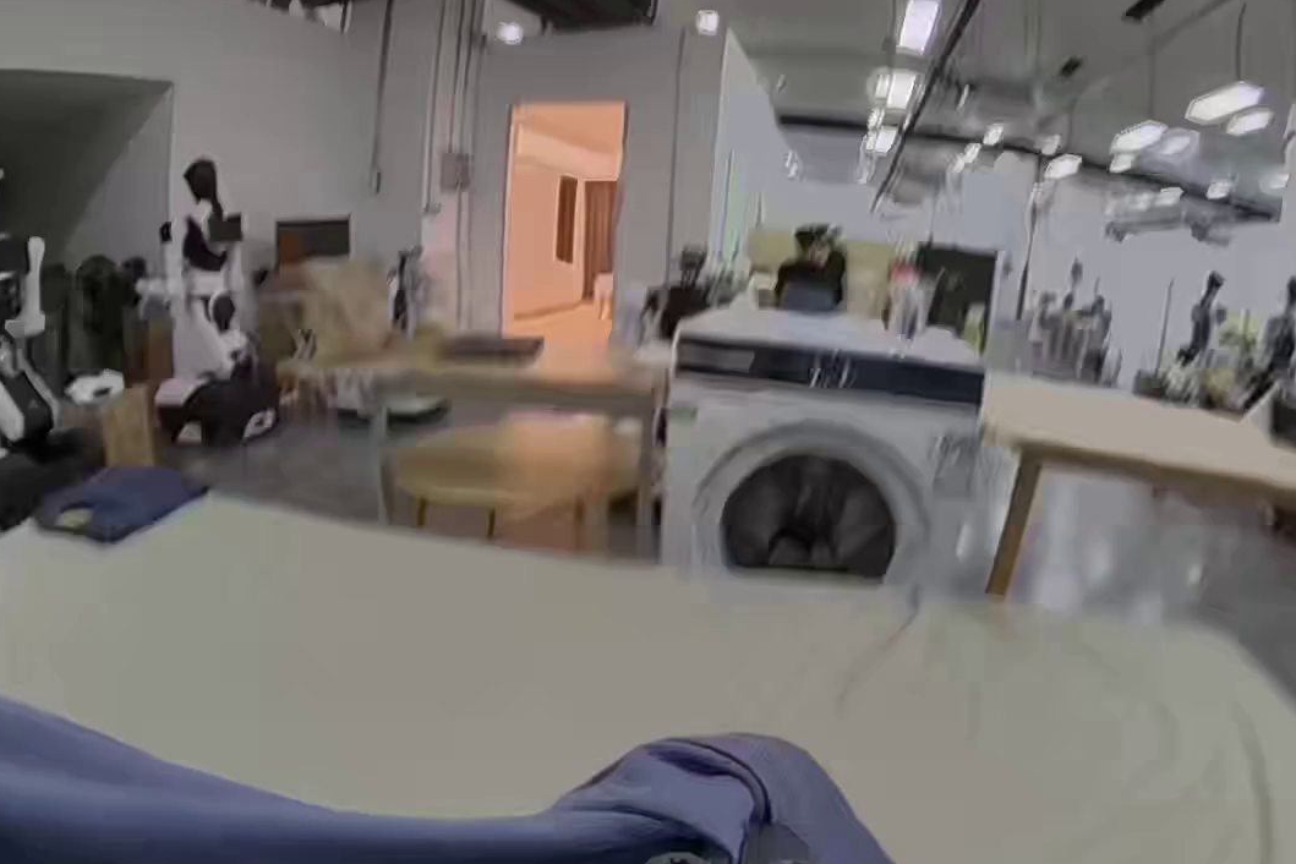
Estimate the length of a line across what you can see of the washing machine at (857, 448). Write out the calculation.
Real span ~ 58.5 cm
Endpoints: (667, 434), (981, 458)
Apparent span = sqrt((981 - 667)**2 + (458 - 434)**2) = 315 px
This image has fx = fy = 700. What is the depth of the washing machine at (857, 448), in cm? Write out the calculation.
Depth = focal length * real span / apparent span = 700 * 58.5 / 315 = 130.0 cm
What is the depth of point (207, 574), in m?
0.772
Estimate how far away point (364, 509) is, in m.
2.470
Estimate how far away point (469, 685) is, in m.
0.643
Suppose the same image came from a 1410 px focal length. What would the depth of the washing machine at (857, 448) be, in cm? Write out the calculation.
Depth = focal length * real span / apparent span = 1410 * 58.5 / 315 = 261.9 cm
